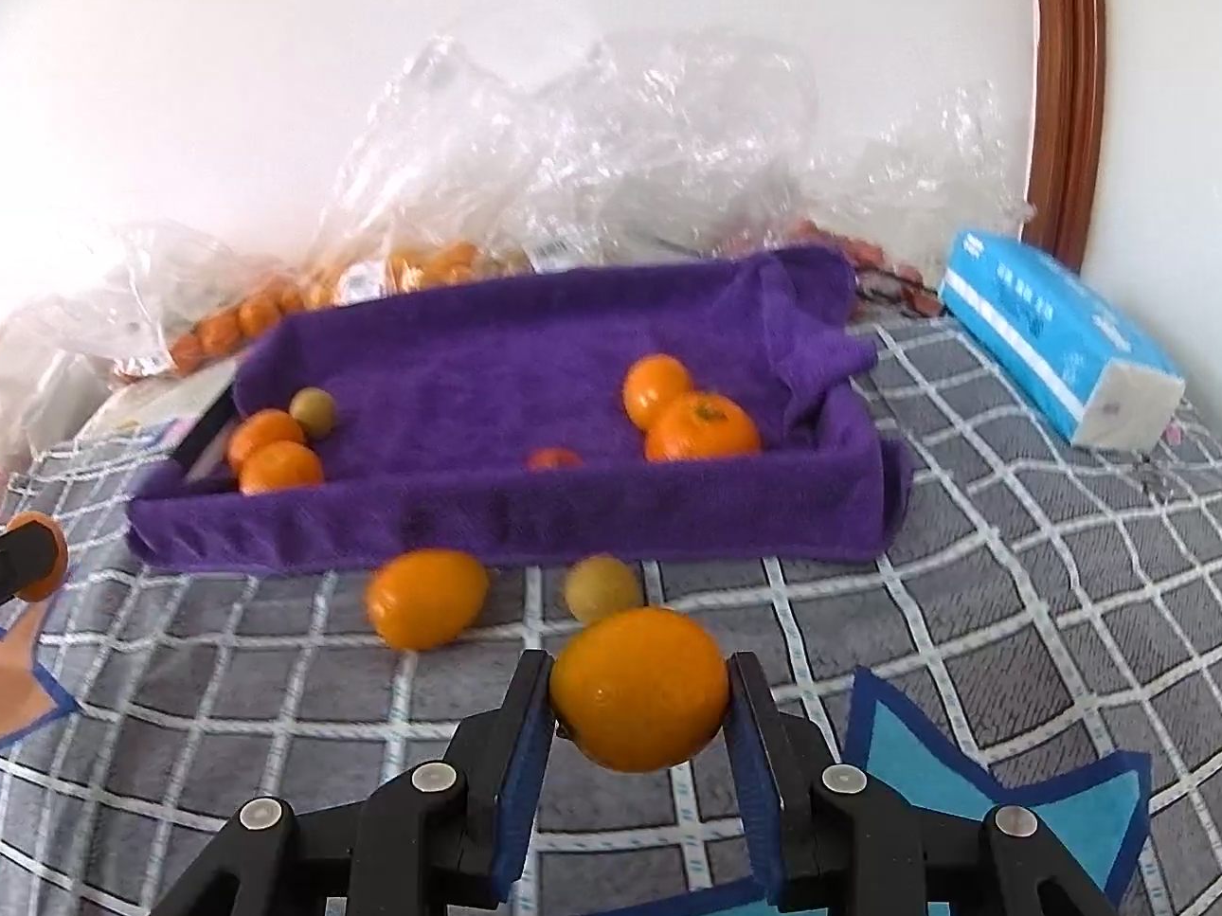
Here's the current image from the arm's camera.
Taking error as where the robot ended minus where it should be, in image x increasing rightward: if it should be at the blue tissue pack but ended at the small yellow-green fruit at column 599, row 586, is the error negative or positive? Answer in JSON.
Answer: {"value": "negative"}
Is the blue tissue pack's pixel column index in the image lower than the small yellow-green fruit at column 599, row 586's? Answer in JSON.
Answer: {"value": "no"}
